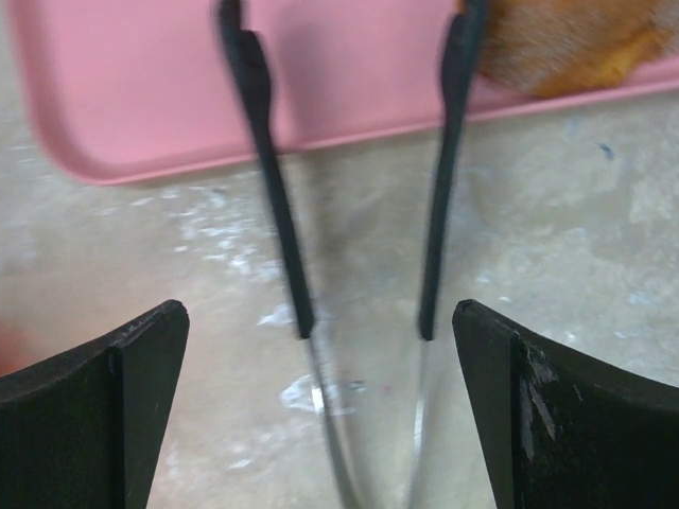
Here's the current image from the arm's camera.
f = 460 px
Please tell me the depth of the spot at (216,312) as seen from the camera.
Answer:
Approximately 20.7cm.
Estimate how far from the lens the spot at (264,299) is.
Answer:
About 20.5cm from the camera.
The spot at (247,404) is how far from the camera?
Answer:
The depth is 21.1cm.
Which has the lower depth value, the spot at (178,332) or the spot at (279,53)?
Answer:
The spot at (178,332) is nearer.
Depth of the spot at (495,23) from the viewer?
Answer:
I'd estimate 16.4cm.
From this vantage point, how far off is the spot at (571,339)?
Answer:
19.5cm.
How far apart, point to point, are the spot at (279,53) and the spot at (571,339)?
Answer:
My estimate is 17.0cm.
